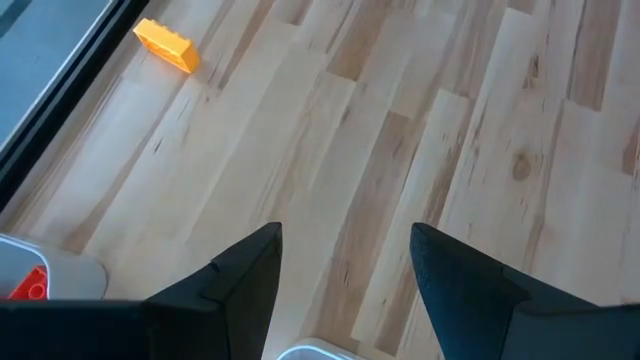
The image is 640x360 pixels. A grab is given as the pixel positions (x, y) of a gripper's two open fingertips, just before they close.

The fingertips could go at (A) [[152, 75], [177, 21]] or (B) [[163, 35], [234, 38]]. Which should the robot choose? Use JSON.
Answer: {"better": "A", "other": "finger_hits_object"}

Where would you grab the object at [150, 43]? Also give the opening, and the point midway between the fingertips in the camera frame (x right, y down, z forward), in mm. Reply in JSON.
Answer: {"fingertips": [[136, 48], [208, 52]], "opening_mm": 83, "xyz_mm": [-171, -151, 366]}

